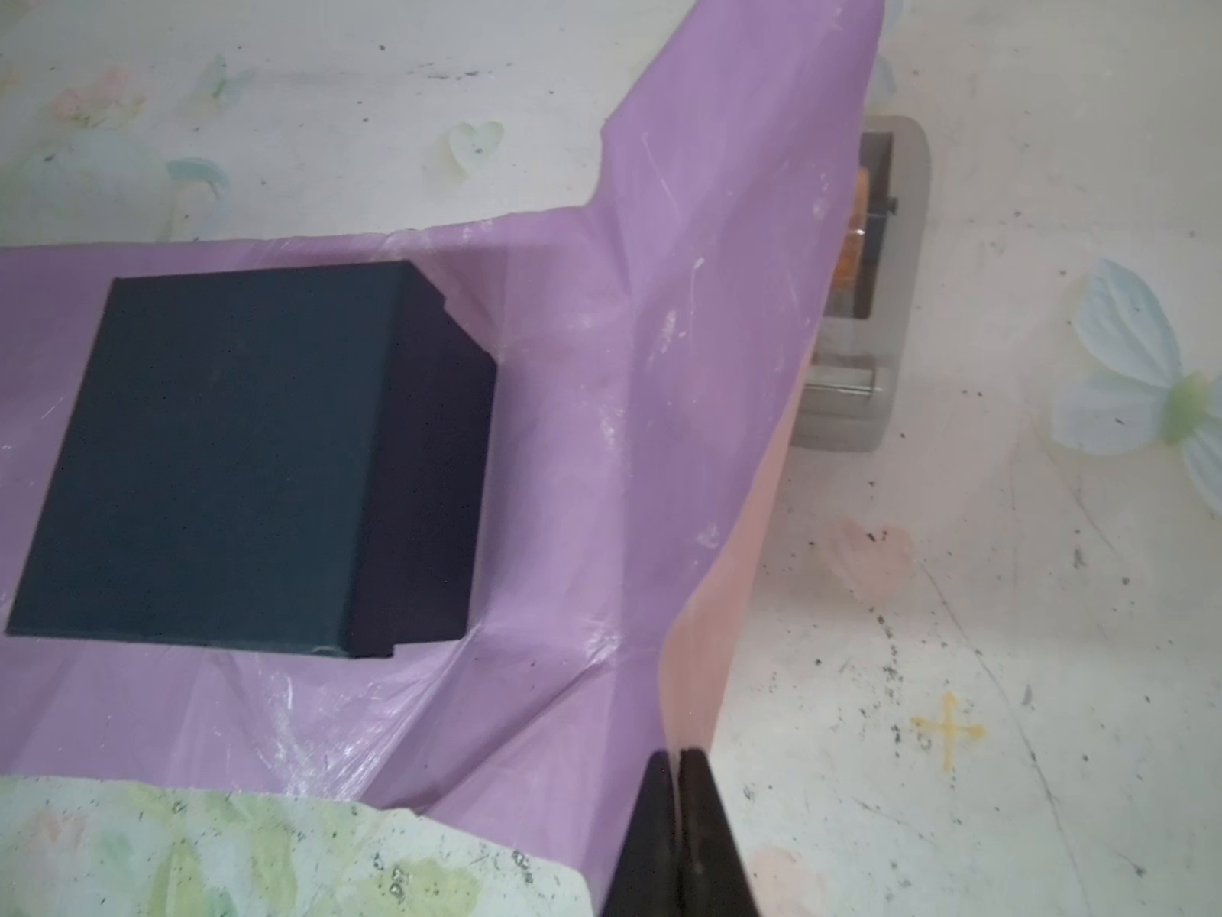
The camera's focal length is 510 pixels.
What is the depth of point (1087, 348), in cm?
21.8
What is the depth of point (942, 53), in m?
0.259
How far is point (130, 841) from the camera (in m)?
0.235
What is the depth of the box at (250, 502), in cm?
17.2
